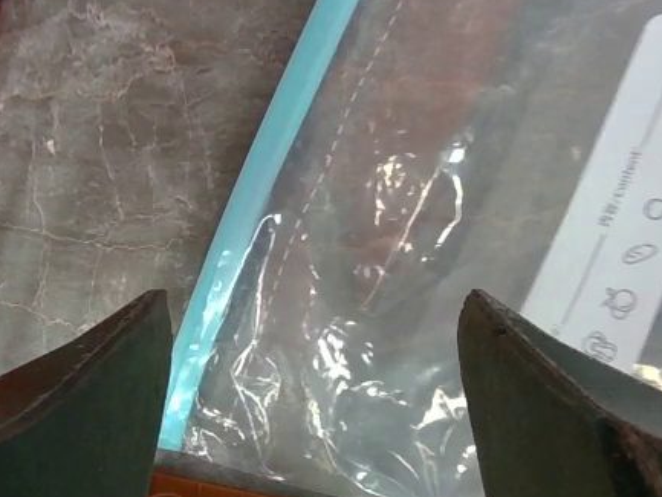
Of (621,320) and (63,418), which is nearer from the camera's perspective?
(63,418)

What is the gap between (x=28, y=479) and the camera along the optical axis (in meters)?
0.077

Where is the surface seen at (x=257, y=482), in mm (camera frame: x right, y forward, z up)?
(-28, 250, -88)

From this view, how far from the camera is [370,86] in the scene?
0.236 metres

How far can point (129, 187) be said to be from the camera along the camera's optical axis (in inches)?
9.53

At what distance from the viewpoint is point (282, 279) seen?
0.242m

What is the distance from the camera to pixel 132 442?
11.7 centimetres

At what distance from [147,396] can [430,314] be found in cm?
13.6

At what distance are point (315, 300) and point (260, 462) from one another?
0.212 ft

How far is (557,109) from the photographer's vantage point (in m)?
0.234

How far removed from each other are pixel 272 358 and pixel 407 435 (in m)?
0.057

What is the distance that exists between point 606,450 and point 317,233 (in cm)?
17.3

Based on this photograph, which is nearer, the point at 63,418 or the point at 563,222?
the point at 63,418

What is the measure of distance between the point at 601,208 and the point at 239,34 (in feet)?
0.473

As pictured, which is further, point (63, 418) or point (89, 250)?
point (89, 250)

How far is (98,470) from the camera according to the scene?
10.0 centimetres

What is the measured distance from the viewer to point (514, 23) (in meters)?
0.232

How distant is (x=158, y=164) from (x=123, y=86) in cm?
3.1

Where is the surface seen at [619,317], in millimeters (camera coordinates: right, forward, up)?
(103, 238, -25)

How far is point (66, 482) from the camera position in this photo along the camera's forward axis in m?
0.087

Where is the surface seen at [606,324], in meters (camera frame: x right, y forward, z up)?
(0.098, 0.238, -0.027)
